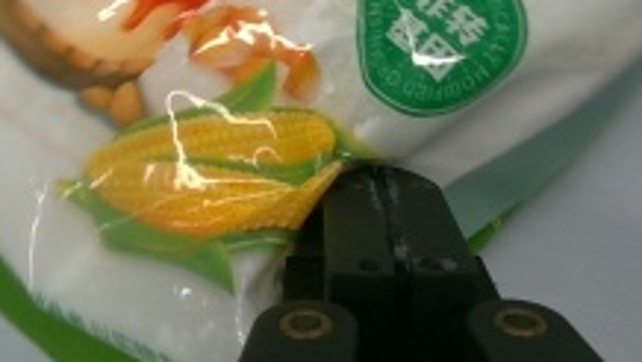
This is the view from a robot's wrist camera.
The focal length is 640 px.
### The point at (366, 313) — depth? Roughly is fine.
8 cm

### I'd like to know the distance between the point at (251, 269) and the point at (540, 210). Roughly is fine.
6 cm

### Say the depth of the point at (251, 269). Roughly is fine.
10 cm

